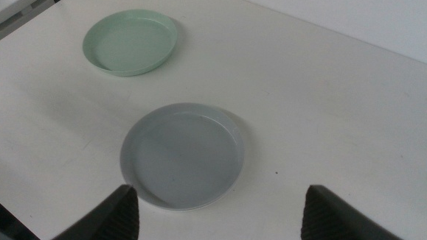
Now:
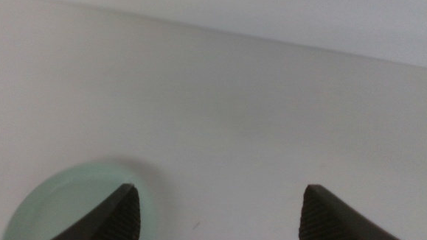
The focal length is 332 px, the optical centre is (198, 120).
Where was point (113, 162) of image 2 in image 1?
[215, 106]
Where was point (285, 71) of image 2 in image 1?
[390, 68]
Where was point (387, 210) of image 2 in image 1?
out of view
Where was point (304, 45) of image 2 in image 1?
[414, 49]
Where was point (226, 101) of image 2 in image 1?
[327, 81]
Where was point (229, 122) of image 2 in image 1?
[326, 98]
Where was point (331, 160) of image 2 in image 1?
[419, 152]
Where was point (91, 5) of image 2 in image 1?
out of view
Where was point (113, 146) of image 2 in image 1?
[218, 93]
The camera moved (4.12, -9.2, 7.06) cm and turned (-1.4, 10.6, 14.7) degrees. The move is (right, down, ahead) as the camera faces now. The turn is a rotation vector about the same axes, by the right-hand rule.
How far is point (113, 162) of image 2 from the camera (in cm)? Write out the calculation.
In image 1: (215, 106)
Lens distortion: small
Corrected for the turn = (215, 106) rotated by (1.4, -10.6, -14.7) degrees = (149, 102)
Disparity in y = 102 − 162 = -60 px
Pixels from centre = 102 − 120 = -18 px
Depth = (focal length × move down − pixels from centre × move ahead) / disparity = (332 × (-9.2) − (-18) × 7.06) / (-60) = (-3054.4 − (-127.08)) / (-60) = -2927.32 / (-60) = 48.8 cm
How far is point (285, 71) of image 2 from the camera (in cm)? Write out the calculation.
In image 1: (390, 68)
Lens distortion: small
Corrected for the turn = (390, 68) rotated by (1.4, -10.6, -14.7) degrees = (298, 28)
Disparity in y = 28 − 71 = -43 px
Pixels from centre = 28 − 120 = -92 px
Depth = (focal length × move down − pixels from centre × move ahead) / disparity = (332 × (-9.2) − (-92) × 7.06) / (-43) = (-3054.4 − (-649.52)) / (-43) = -2404.88 / (-43) = 55.9 cm
